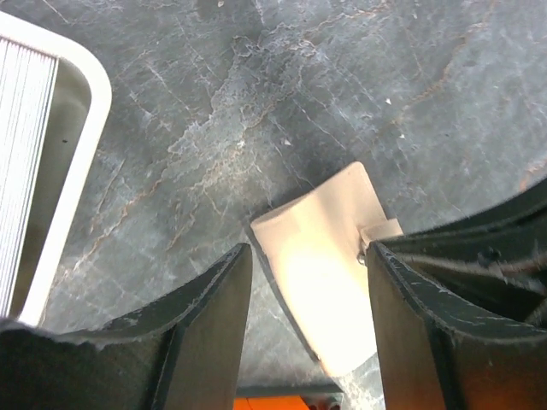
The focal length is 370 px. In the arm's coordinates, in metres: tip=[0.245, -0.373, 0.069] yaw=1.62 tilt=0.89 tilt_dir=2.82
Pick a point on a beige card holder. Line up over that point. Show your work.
Beige card holder: at (314, 234)
Going straight down, the gripper lands at: (273, 236)
Offset right in the picture ≈ 0.022 m
Offset up in the picture ≈ 0.000 m
Picture right, in the arm's axes = (cos(yaw), sin(yaw)) = (cos(1.62), sin(1.62)) = (-0.049, 0.999)
Picture up, in the arm's axes = (-sin(yaw), cos(yaw)) = (-0.999, -0.049)
Move = offset right × picture right + offset up × picture up = 0.022 × (-0.049, 0.999) + 0.000 × (-0.999, -0.049) = (-0.001, 0.022) m
Target = tip + move = (0.245, -0.373) + (-0.001, 0.022) = (0.244, -0.351) m
Length of the move = √((-0.001)² + 0.022²) = 0.022 m
Lined up before the move (within 0.02 m)? 0.022 ≥ 0.02, so no
